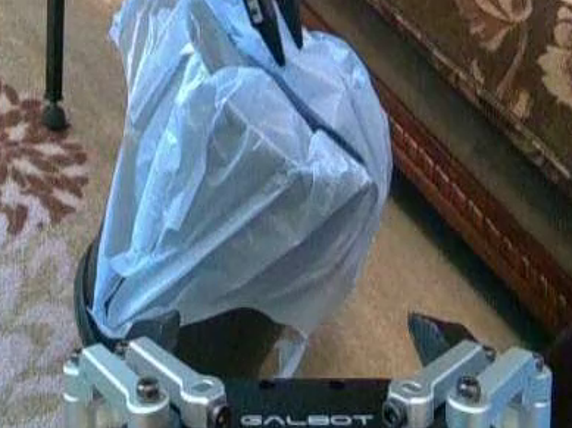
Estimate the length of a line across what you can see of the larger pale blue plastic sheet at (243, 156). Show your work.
Actual size ≈ 23.0 cm
Opposite edges: (121, 148), (390, 167)
Apparent size = √((390 - 121)² + (167 - 148)²) = 270 px
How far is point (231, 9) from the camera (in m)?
0.445
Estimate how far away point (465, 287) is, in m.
0.973
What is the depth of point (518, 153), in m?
0.866
